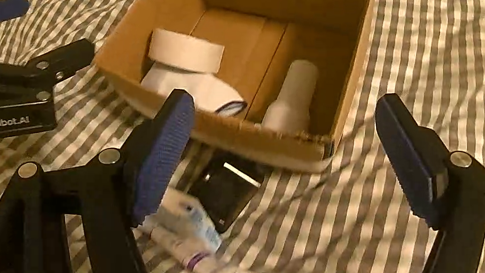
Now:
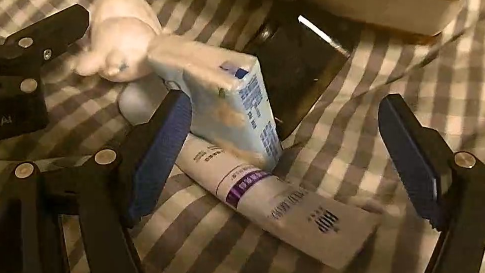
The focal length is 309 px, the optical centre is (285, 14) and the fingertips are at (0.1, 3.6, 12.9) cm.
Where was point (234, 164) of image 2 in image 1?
[191, 248]
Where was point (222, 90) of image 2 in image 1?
[180, 215]
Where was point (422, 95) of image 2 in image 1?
[308, 211]
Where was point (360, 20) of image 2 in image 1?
[269, 164]
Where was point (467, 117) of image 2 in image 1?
[336, 225]
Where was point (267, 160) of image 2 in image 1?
[211, 246]
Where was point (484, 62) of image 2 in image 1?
[352, 190]
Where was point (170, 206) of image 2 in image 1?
[157, 269]
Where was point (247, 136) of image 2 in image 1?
[197, 234]
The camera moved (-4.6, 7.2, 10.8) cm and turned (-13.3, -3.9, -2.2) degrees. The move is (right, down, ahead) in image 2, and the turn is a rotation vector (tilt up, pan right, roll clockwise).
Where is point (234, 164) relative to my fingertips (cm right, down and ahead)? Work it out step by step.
Match in image 1: (191, 248)
Lens distortion: too large to triangulate
Depth ≈ 13.1 cm
Right of the camera ≈ -2.4 cm
Down from the camera ≈ 7.0 cm
From the fingertips = (right, down, depth) - fingertips = (-2.4, 7.0, 13.1) - (0.1, 3.6, 12.9) = (-2.5, 3.4, 0.2) cm
Between the fingers? no
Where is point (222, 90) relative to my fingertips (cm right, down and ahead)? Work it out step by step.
Match in image 1: (180, 215)
Lens distortion: too large to triangulate
Depth ≈ 11.1 cm
Right of the camera = (x - centre x) · depth / focal length = (222 - 285) · 11.1 / 309 = -2.3 cm
Down from the camera = (y - centre y) · depth / focal length = (90 - 14) · 11.1 / 309 = 2.7 cm
From the fingertips = (right, down, depth) - fingertips = (-2.3, 2.7, 11.1) - (0.1, 3.6, 12.9) = (-2.4, -0.9, -1.8) cm
Between the fingers? maybe
